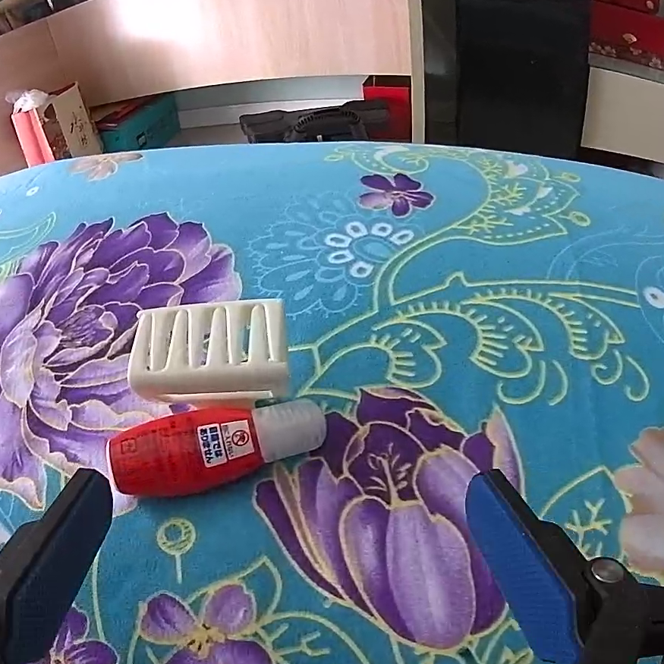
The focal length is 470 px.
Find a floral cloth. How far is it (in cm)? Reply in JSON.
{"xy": [306, 634], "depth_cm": 11.8}
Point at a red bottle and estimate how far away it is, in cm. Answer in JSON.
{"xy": [188, 452], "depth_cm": 14.8}
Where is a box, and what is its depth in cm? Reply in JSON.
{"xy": [142, 123], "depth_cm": 138.3}
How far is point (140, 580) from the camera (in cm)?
13.4
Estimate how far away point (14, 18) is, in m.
1.099
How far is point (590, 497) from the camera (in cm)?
13.0
